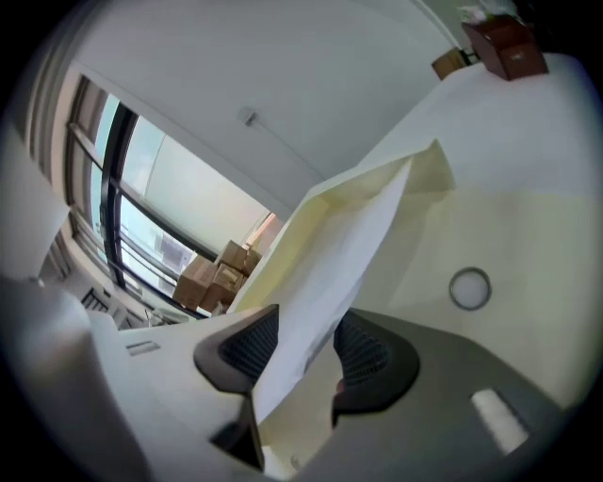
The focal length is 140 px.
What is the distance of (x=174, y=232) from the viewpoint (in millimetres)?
1202

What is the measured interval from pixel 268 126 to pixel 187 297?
42.62 inches

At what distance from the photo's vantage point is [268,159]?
759mm

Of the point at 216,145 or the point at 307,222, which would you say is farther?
the point at 216,145

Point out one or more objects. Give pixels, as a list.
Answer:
- sheet (330,274)
- round clasp (469,288)

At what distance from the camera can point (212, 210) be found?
122.4 centimetres

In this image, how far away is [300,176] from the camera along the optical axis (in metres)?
0.83

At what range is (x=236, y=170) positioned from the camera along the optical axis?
761mm

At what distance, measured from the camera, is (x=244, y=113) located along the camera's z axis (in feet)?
2.00

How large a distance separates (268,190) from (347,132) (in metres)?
0.59

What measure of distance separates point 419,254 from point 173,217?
1.89 m

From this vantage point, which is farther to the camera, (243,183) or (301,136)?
(243,183)

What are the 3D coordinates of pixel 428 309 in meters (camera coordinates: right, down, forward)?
(0.085, 0.049, 0.073)

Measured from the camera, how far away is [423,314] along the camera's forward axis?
0.07 meters

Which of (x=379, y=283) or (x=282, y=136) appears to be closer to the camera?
(x=379, y=283)

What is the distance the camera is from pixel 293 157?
767mm

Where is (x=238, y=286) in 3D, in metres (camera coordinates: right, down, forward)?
(-0.416, 0.313, 0.829)

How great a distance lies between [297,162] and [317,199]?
68.5cm
